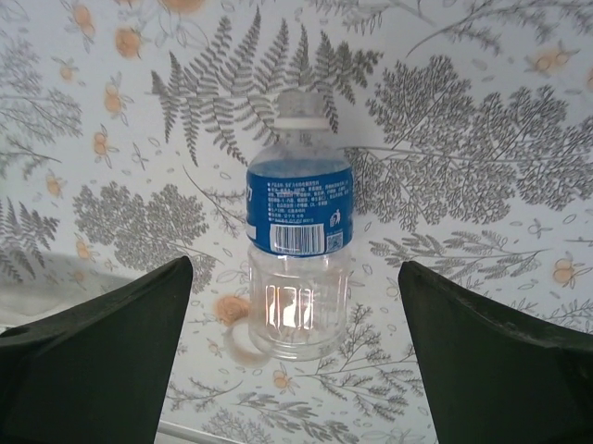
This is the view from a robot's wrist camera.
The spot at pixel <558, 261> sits twenty-three centimetres from the camera.
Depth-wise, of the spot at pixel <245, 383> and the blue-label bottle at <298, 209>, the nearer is the blue-label bottle at <298, 209>.
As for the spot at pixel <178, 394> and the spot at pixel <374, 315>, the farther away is the spot at pixel <178, 394>.
